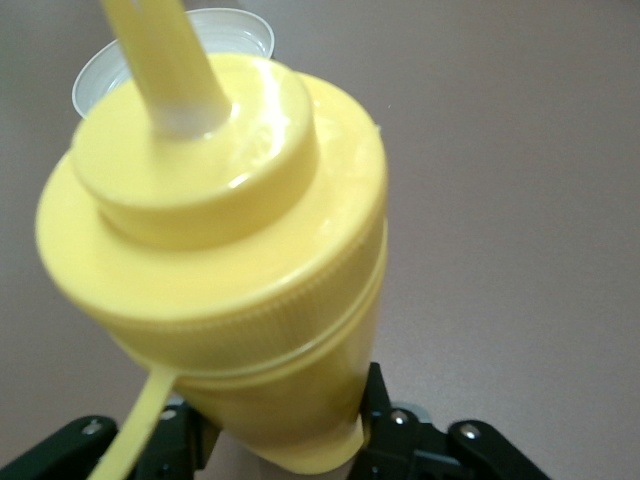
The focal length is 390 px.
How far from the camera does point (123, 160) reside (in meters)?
0.062

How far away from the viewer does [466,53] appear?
346mm

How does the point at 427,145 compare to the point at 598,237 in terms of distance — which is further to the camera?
the point at 427,145

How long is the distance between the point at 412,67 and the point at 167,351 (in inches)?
13.68

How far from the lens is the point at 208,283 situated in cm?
6.1

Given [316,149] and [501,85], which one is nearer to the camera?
[316,149]

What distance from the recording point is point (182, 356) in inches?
2.66

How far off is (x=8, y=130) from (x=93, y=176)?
445mm

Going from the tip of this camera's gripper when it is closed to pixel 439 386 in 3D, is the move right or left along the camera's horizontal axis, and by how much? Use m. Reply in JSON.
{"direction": "right", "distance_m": 0.070}

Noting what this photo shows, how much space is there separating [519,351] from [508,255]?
0.058 m

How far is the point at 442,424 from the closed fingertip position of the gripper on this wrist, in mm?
77

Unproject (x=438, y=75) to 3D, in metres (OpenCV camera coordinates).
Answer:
(0.101, -0.144, 0.334)

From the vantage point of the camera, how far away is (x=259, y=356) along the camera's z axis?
0.234 ft

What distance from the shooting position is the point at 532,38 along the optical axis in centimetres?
34.4

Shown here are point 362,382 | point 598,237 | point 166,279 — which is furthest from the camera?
point 598,237

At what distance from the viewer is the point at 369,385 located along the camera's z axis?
135 millimetres

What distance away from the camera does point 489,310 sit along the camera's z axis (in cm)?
21.3

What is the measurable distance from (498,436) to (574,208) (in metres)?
0.189

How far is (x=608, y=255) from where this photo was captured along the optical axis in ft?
0.720

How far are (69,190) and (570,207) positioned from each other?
0.868 ft

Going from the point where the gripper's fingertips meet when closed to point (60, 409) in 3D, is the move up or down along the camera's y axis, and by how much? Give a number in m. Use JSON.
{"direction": "down", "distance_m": 0.036}

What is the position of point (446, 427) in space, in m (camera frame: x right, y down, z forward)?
(0.059, 0.089, 0.184)

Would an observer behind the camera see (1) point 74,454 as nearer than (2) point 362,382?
Yes

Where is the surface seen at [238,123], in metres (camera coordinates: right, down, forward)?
(-0.014, -0.020, 0.064)

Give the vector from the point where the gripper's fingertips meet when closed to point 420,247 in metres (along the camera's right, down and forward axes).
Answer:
(0.072, -0.056, 0.078)

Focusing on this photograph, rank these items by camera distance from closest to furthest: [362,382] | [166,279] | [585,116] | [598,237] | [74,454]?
[166,279] → [74,454] → [362,382] → [598,237] → [585,116]

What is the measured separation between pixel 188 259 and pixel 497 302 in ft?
0.641
